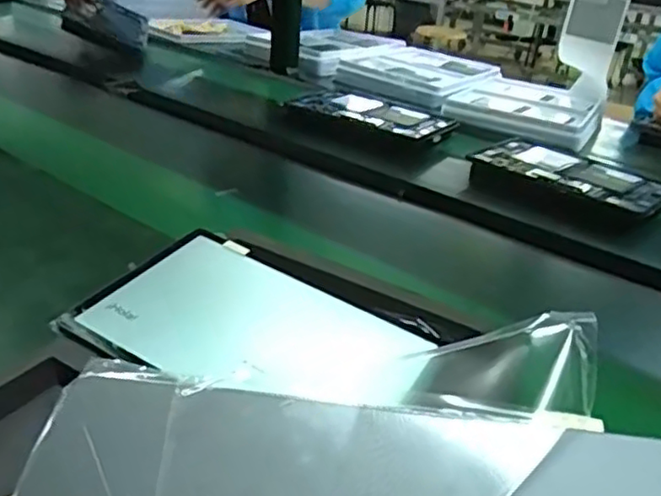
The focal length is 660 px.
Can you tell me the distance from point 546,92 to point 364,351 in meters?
1.052

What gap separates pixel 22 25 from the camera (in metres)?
1.814

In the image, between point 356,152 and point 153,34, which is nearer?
point 356,152

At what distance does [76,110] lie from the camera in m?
1.273

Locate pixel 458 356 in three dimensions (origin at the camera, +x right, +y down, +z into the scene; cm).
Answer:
(5.0, 4.2, 25.8)

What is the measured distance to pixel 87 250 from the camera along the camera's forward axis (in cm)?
66.8

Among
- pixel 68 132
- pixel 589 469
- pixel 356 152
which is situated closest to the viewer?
pixel 589 469

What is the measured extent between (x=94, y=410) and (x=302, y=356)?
0.934 feet

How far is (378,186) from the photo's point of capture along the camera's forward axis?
90.9 centimetres

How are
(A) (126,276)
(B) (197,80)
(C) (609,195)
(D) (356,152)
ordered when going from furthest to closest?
(B) (197,80), (D) (356,152), (C) (609,195), (A) (126,276)

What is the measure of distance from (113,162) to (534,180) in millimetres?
604

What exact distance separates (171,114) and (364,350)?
29.75 inches

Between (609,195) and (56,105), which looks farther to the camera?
(56,105)

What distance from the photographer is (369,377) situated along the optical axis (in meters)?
0.553

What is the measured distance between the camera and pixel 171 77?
143.4 centimetres

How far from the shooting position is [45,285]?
2.036 feet

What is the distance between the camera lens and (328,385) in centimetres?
55.5

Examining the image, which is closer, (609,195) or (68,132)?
(609,195)

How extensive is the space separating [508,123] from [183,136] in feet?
1.917

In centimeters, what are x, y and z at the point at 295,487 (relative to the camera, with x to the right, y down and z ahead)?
(-1.3, 8.9, 24.6)

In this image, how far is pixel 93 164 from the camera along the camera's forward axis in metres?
0.958

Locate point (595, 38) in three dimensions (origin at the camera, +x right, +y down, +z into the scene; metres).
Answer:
(0.461, -0.364, 1.150)

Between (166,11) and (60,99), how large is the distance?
680mm
